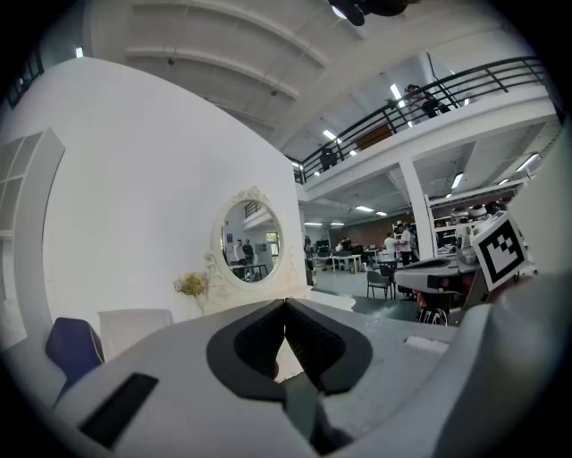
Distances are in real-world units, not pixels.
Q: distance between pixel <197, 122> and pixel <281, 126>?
Looks like 486.5 centimetres.

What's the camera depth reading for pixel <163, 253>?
Around 56.4 centimetres.

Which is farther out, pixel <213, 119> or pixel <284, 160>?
My answer is pixel <284, 160>.

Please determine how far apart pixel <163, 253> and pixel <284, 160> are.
I get 123.0 centimetres.

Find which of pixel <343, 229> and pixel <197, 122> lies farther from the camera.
Pixel <343, 229> is the farther one.

